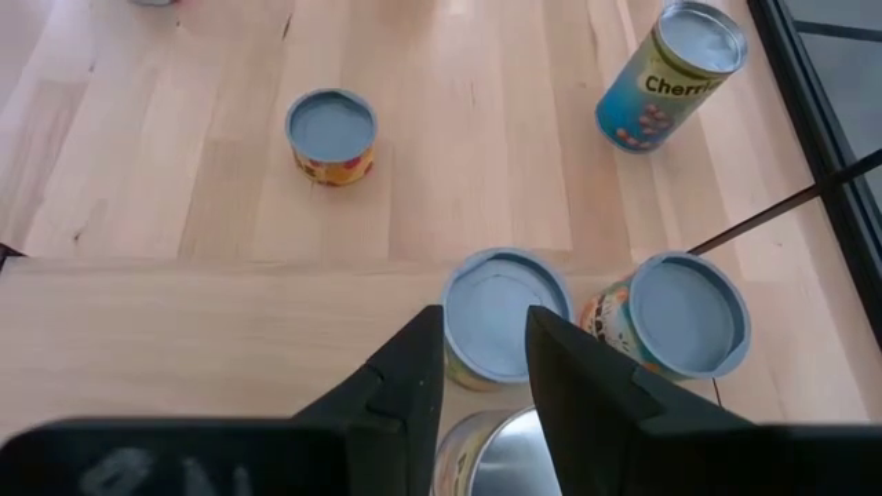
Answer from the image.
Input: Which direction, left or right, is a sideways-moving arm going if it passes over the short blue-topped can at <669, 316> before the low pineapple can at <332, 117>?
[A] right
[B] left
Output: [B] left
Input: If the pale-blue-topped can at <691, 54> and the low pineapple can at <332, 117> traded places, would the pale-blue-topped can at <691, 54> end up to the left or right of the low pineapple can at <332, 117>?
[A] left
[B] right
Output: [A] left
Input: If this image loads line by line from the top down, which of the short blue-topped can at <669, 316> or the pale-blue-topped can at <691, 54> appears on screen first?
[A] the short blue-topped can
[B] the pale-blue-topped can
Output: [B] the pale-blue-topped can
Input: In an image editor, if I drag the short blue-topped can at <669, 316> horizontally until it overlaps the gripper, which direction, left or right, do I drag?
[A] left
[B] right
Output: [A] left
